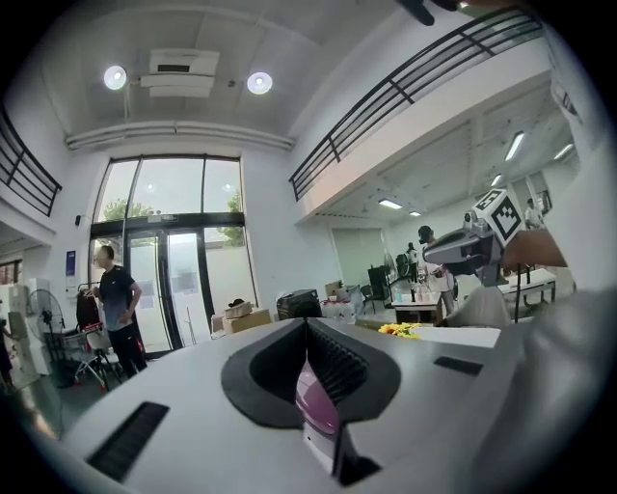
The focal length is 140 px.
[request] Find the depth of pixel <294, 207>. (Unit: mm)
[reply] About 3513 mm.
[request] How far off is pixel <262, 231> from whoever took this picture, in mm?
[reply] Approximately 3131 mm.
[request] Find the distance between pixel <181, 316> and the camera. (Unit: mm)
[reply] The camera is 2110 mm from pixel <181, 316>.
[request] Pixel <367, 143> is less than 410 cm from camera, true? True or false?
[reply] True.
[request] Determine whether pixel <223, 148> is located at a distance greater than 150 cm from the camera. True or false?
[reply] True.
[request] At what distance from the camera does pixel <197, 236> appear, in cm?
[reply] It's roughly 259.8 cm from the lens.
